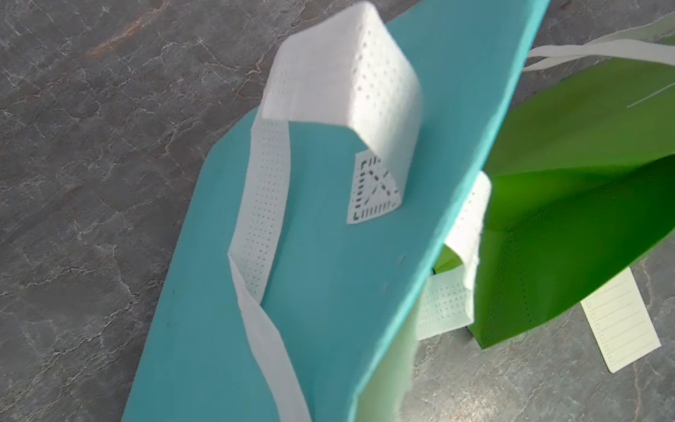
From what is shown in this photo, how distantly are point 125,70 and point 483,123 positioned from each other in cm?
33.5

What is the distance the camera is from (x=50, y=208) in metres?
0.290

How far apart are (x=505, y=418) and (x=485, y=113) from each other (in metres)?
0.337

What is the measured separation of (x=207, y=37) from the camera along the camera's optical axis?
36.2cm

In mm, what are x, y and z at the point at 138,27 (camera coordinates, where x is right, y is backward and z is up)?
(-169, -346, 142)

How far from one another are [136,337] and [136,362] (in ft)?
0.056

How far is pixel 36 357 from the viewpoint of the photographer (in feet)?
0.856

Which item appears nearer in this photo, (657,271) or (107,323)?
(107,323)

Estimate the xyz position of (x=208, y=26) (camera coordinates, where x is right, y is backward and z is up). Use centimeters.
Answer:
(-11.4, -36.4, 14.9)

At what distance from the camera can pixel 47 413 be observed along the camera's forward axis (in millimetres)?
253

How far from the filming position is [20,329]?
263mm

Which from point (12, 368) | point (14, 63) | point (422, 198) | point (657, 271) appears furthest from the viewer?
point (657, 271)

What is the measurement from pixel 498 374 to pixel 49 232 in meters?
0.379

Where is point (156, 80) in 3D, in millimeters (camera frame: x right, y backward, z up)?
(-151, -339, 100)

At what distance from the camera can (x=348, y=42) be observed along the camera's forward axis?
0.091 metres

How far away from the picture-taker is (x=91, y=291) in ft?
0.925

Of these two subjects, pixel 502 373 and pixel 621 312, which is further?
pixel 621 312

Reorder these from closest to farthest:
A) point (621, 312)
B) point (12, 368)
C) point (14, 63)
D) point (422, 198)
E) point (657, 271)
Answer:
point (422, 198) < point (12, 368) < point (14, 63) < point (621, 312) < point (657, 271)

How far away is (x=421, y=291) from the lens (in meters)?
0.080

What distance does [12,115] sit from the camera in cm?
30.0

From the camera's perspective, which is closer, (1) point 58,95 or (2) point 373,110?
(2) point 373,110

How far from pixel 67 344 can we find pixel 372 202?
10.88 inches

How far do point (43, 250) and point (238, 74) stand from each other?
0.668ft
